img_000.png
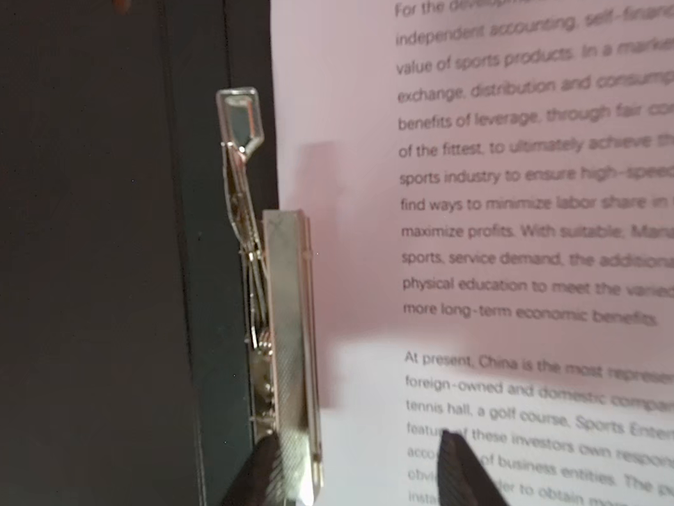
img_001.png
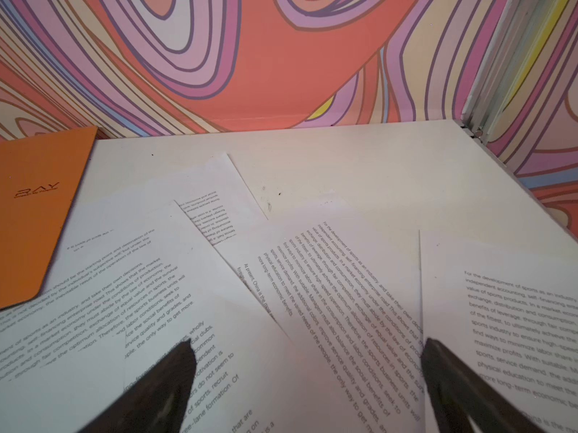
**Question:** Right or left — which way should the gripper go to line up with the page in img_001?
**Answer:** right

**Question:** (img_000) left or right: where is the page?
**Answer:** right

